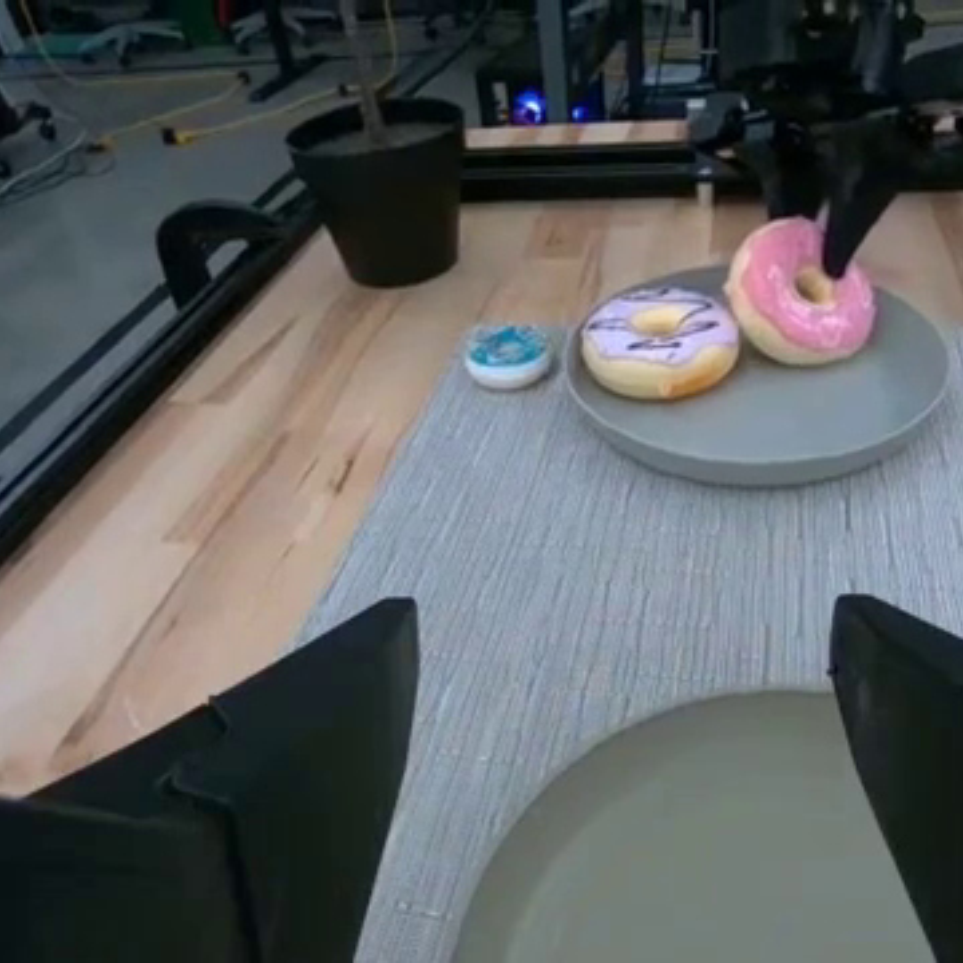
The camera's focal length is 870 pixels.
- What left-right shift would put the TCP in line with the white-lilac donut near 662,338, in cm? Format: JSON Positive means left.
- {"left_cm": -4.5}
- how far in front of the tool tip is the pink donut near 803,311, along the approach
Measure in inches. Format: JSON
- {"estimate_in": 14.2}
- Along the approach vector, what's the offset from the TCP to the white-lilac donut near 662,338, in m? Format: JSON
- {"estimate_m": 0.352}
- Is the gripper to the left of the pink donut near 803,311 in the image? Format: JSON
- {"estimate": true}
